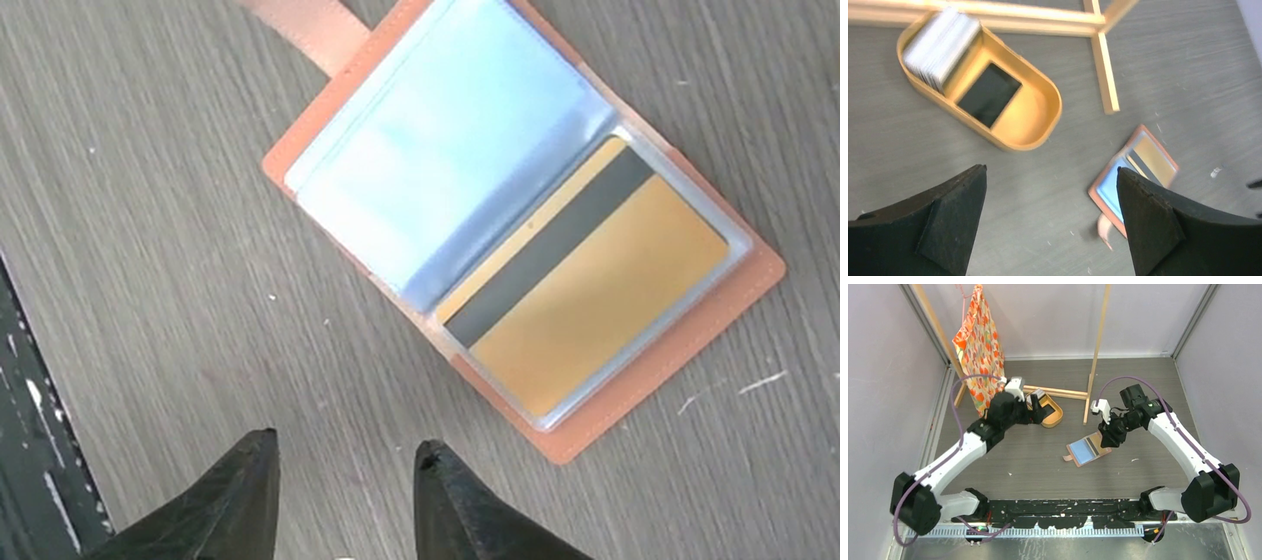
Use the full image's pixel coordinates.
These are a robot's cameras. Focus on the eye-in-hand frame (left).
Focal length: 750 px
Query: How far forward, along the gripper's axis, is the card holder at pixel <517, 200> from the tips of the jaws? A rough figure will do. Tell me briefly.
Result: About 12 cm along the axis.
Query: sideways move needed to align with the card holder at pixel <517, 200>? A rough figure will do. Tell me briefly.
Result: Just about 6 cm right.
